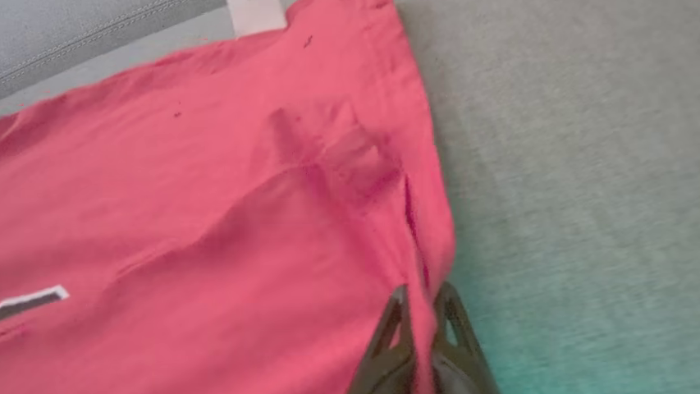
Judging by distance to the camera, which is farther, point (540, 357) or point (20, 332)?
point (20, 332)

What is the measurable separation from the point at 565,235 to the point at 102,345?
15.0 cm

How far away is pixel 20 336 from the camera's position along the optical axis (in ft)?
0.49

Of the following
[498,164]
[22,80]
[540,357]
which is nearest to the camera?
[540,357]

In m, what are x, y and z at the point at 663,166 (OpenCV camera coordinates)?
(0.101, -0.011, 0.119)

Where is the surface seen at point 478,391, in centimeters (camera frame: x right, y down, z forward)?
(2.1, 3.3, 6.2)

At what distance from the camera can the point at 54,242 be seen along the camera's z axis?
17.5cm

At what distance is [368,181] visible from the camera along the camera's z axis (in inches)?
5.10

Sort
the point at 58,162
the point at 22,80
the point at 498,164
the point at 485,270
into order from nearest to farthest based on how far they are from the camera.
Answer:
1. the point at 485,270
2. the point at 498,164
3. the point at 58,162
4. the point at 22,80

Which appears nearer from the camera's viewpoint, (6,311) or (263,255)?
(263,255)

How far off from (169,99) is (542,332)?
20.4cm

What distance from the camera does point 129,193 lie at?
0.18 meters

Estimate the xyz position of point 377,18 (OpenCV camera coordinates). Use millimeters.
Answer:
(13, -75, 186)

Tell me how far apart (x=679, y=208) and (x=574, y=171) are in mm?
33

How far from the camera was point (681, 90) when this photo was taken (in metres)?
0.14

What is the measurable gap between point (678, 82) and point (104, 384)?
0.22 meters

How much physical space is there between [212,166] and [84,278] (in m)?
0.06

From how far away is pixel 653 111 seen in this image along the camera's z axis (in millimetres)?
133

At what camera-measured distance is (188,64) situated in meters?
0.23

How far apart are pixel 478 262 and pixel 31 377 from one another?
148 millimetres

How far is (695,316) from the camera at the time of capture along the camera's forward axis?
0.09 meters

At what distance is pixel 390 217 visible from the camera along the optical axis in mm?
121

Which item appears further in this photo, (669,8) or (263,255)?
(669,8)
